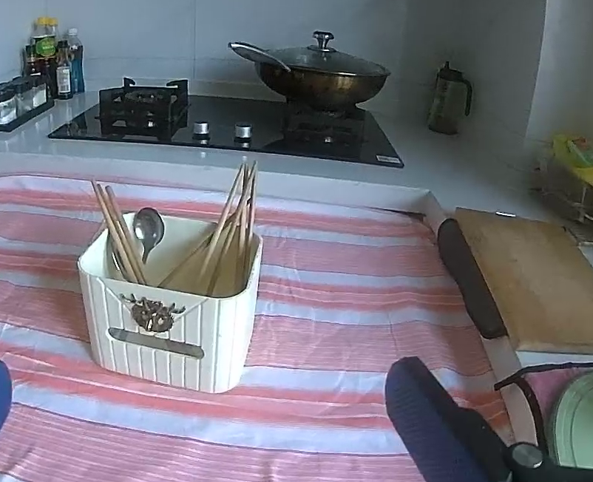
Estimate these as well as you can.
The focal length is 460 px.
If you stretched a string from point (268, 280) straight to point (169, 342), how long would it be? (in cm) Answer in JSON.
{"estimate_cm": 22.8}
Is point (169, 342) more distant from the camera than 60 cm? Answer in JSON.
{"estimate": false}
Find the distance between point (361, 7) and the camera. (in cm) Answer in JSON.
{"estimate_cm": 117.6}
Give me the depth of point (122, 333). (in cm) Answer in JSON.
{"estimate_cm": 40.3}
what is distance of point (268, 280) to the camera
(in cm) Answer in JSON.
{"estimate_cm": 61.2}
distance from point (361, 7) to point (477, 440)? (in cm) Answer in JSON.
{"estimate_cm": 130.6}
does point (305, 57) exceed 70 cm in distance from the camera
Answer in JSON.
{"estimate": true}
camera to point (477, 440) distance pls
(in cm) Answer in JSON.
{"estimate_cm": 8.7}
